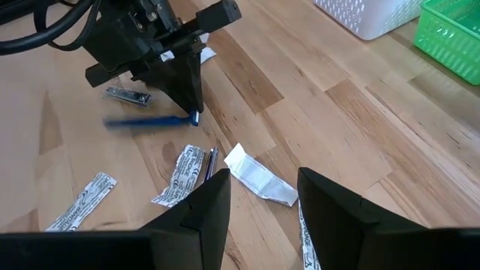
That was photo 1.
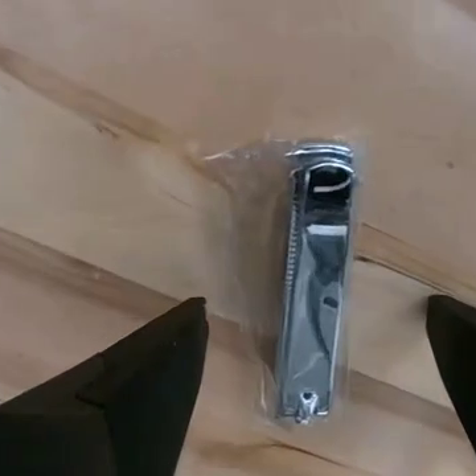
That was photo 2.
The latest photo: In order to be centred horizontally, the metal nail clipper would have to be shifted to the left.
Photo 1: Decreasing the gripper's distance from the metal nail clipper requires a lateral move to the left.
